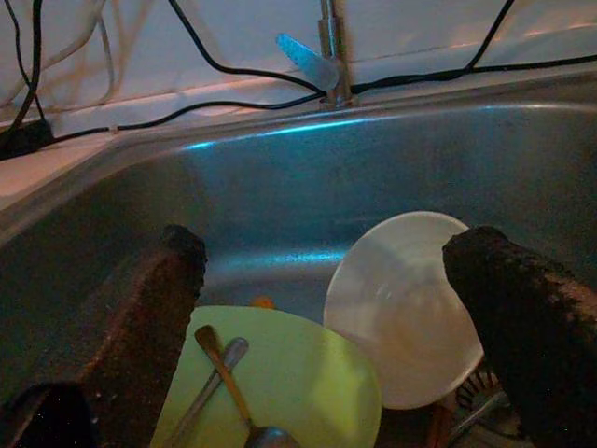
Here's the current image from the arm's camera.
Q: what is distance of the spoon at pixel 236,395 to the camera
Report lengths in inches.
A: 12.0 in, roughly.
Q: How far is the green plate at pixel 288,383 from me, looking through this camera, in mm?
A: 306 mm.
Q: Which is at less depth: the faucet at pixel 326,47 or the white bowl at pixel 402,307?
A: The white bowl is closer.
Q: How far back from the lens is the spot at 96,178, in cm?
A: About 35.8 cm.
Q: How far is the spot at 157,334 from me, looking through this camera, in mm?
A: About 72 mm.
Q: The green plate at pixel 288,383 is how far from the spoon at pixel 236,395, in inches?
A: Estimated: 1.7 in.
